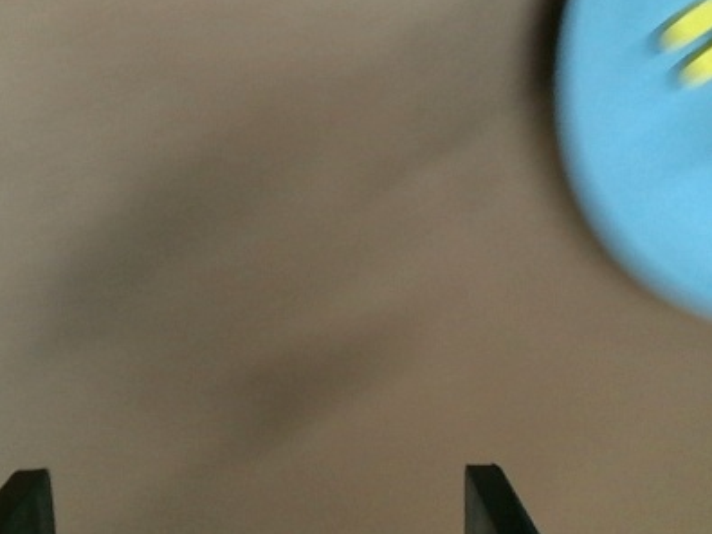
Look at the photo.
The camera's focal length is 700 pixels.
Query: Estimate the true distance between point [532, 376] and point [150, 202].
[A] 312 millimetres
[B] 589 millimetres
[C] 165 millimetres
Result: [C] 165 millimetres
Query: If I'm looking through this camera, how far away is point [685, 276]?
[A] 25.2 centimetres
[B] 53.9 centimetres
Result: [A] 25.2 centimetres
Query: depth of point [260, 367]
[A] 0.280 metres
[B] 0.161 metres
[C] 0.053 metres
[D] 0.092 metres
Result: [A] 0.280 metres
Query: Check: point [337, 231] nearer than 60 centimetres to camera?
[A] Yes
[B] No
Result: [A] Yes
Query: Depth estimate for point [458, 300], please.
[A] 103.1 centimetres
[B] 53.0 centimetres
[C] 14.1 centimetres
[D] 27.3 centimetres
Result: [D] 27.3 centimetres
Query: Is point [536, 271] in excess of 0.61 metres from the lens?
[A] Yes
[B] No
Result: [B] No
